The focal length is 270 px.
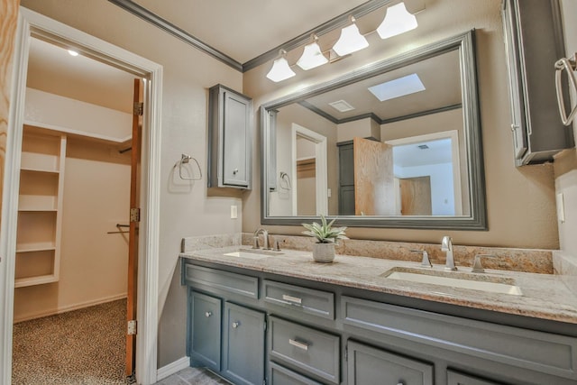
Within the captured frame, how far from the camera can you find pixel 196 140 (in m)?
2.17

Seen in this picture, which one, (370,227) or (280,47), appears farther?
(280,47)

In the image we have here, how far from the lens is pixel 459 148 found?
149 cm

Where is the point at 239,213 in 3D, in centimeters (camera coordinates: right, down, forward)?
(-45, 19, 249)

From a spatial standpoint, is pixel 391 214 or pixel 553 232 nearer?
pixel 553 232

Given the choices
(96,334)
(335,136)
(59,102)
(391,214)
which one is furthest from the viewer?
(59,102)

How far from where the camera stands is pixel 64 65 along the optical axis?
2416mm

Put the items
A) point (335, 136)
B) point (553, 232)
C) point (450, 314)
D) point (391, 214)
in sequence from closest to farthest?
point (450, 314) → point (553, 232) → point (391, 214) → point (335, 136)

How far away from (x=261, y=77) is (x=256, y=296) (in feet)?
6.16

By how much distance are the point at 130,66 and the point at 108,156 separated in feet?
6.83

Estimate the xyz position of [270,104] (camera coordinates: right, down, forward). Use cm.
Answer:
(-15, -76, 234)

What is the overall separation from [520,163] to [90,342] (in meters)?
3.25

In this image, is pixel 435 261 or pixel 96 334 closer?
pixel 435 261

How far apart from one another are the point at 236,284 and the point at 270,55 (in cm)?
189

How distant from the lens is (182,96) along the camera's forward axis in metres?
2.10

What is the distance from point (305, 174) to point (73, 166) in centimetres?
280

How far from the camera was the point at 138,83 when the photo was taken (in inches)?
79.7

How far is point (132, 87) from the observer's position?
2.86m

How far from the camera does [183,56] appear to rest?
2.13 metres

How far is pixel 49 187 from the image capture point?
2.97m

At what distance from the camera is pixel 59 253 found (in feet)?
9.61

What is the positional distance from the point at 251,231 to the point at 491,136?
182 cm

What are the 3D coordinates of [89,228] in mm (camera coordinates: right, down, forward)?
(-2362, 428, 3242)
